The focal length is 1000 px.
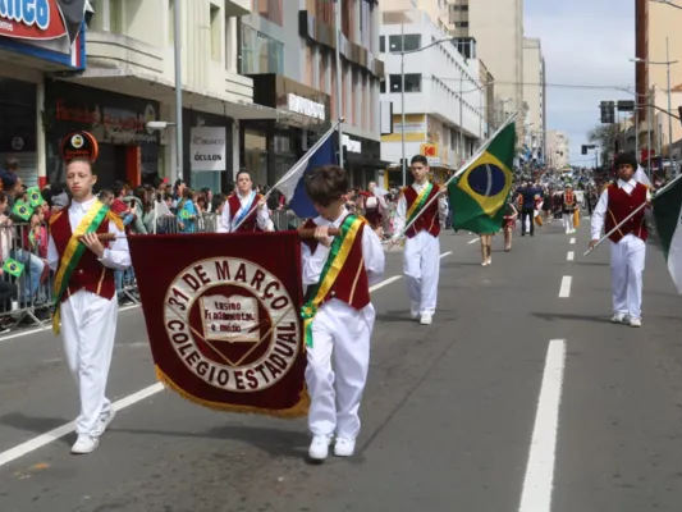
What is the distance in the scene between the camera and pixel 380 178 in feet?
218

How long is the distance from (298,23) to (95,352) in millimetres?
37935

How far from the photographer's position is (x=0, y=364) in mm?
9707

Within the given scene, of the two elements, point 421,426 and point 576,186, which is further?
point 576,186

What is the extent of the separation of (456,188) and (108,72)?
47.4 feet

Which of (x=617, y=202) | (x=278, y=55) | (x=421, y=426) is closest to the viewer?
(x=421, y=426)

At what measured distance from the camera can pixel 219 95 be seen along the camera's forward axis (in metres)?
28.8

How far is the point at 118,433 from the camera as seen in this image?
6.74 metres

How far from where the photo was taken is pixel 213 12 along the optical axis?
31469mm

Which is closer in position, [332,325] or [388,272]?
[332,325]

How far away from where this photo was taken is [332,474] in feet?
18.7

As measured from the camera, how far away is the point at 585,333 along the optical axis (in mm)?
11222

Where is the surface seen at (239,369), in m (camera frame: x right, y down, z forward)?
(-0.62, 0.69, 6.12)

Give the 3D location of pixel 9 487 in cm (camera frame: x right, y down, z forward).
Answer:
(-184, 128, 550)

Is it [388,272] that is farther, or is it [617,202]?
[388,272]

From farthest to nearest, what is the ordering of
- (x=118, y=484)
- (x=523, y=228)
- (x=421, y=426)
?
(x=523, y=228) → (x=421, y=426) → (x=118, y=484)

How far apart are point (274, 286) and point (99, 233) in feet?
3.87

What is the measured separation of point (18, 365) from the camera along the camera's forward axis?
9.63 meters

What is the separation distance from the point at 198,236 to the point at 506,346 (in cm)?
508

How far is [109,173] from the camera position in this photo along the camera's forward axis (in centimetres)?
2619

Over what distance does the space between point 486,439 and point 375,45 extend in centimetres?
5393

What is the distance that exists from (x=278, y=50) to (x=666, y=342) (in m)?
30.7

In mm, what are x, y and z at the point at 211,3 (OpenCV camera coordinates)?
(-4021, -7864, 31017)
